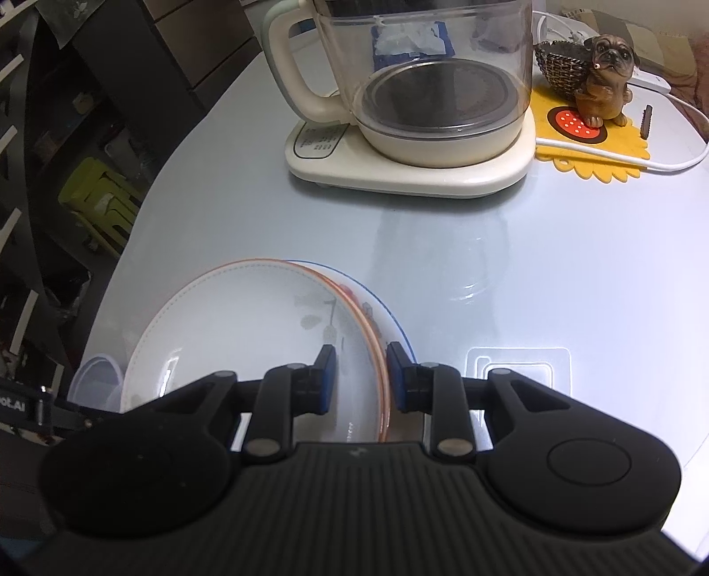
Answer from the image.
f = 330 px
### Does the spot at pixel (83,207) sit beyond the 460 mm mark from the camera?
yes

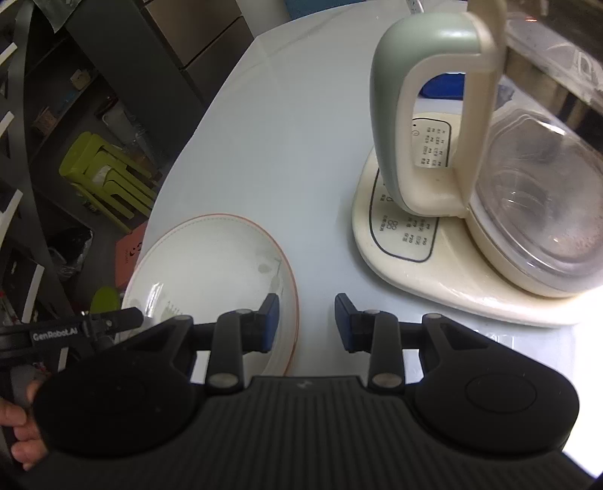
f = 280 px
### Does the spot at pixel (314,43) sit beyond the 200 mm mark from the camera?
yes

